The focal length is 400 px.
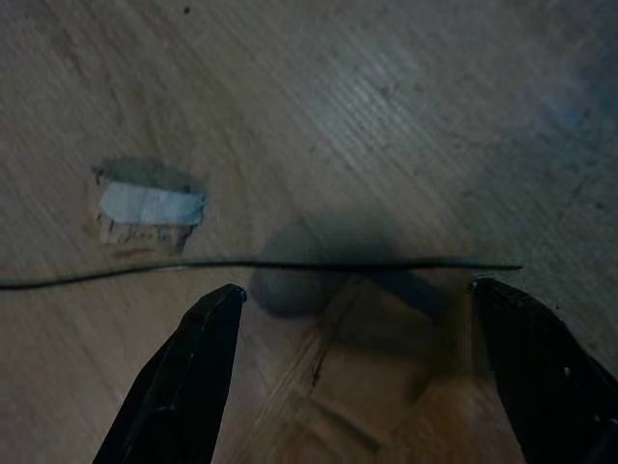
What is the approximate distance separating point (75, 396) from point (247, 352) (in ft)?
0.198

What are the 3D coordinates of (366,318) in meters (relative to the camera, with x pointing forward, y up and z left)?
(0.111, -0.023, -0.014)

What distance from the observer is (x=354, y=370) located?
11.2cm

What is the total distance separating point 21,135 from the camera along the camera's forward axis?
0.128 m

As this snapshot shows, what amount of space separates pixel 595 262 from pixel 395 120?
6.2 cm

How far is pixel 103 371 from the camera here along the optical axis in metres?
0.126

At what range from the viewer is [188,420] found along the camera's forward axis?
70 mm

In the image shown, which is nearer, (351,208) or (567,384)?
(567,384)

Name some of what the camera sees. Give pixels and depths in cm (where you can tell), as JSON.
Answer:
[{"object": "brown cardboard scrap", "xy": [372, 378], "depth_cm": 11.1}, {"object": "thin black cable tie", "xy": [289, 266]}]

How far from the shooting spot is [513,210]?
103 millimetres

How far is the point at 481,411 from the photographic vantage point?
4.16 inches

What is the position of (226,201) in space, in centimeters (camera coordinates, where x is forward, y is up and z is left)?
(11.7, 1.0, 2.7)

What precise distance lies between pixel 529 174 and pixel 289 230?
2.57 inches

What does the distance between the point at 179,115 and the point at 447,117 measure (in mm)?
77

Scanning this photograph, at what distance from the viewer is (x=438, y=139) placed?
0.105 metres

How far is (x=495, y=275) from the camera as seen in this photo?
106 mm

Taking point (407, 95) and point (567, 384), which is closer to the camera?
point (567, 384)
